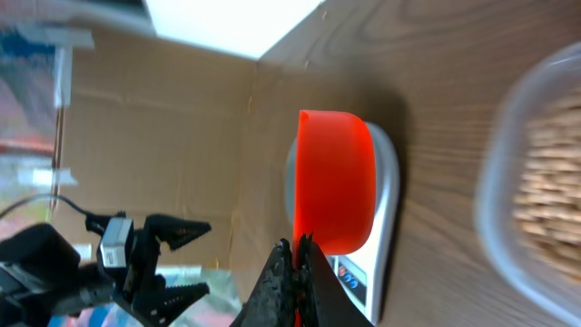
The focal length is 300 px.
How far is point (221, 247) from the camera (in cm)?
115.2
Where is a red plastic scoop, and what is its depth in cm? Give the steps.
Position in the image: (336, 158)
Opposite edges: (296, 181), (375, 184)
Size in pixels = sqrt((375 - 296)^2 + (184 - 181)^2) = 79 px
Actual size ≈ 3.1 cm
Distance = focal length * actual size / size in pixels = 300 * 3.1 / 79 = 11.8 cm
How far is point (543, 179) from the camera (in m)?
0.140
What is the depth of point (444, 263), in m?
0.253
